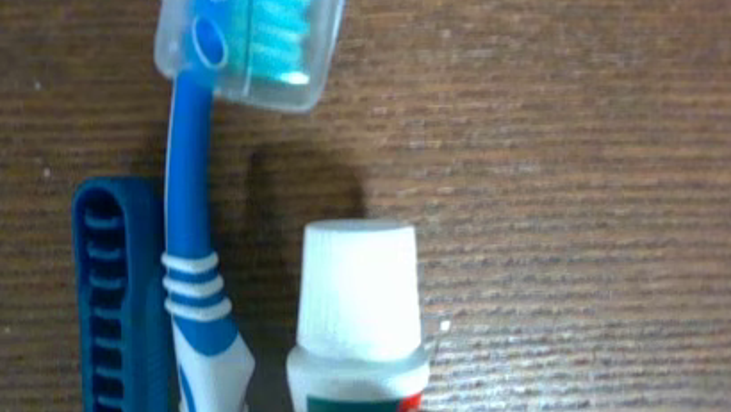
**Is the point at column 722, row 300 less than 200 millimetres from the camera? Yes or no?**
Yes

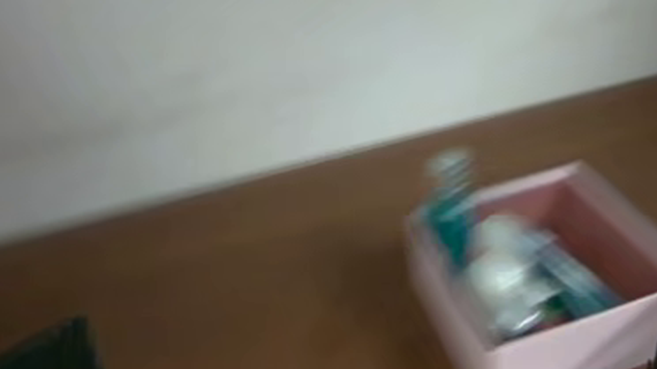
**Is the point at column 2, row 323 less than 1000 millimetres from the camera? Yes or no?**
Yes

